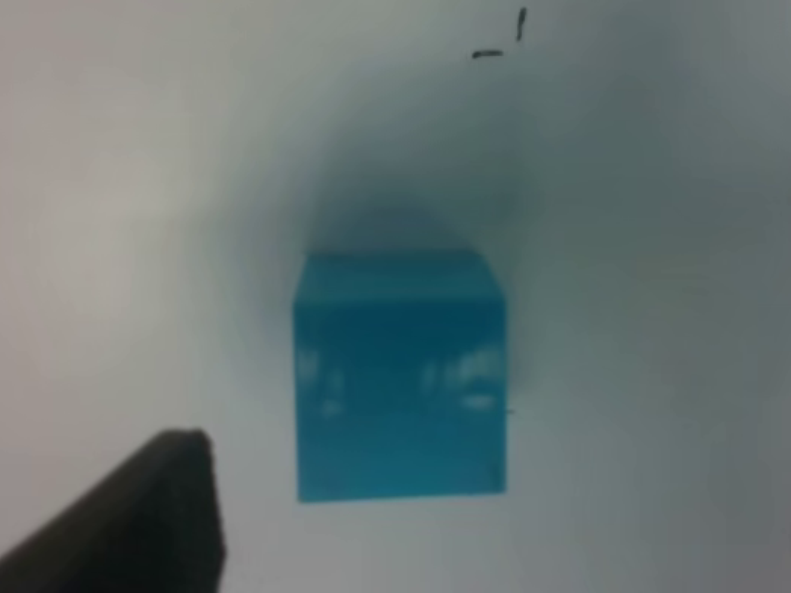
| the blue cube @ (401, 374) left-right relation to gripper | left |
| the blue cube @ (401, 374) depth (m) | 0.17 |
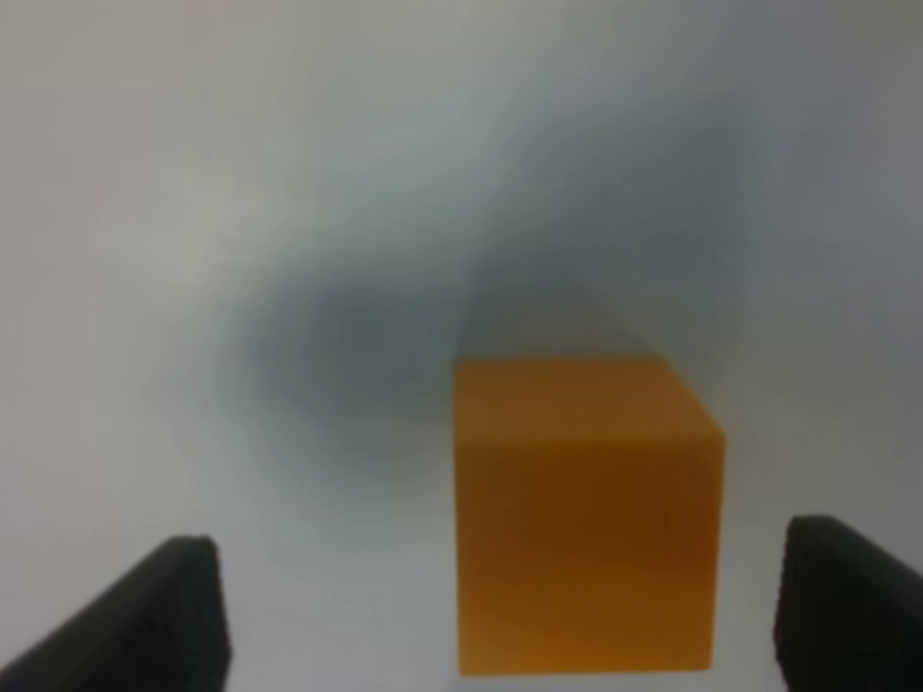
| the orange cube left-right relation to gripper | right |
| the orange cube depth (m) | 0.13 |
